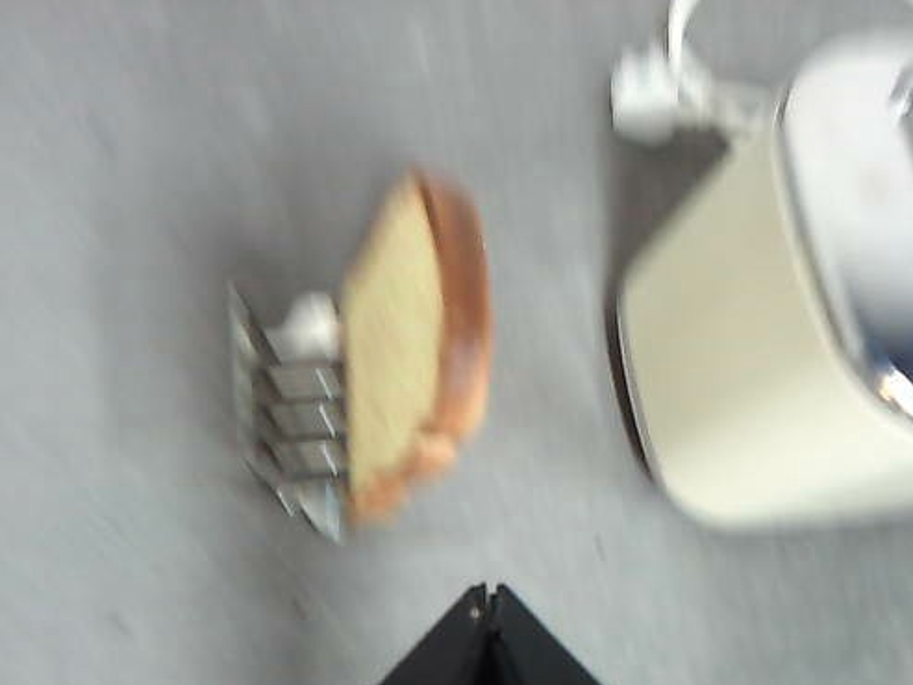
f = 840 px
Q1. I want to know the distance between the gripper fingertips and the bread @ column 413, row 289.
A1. ~21.3 centimeters

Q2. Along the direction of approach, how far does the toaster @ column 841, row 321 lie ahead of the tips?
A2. ~16.3 centimeters

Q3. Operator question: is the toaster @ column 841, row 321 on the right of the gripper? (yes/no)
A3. yes

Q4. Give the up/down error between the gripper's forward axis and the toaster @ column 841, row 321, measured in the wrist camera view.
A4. 1.3 centimeters up

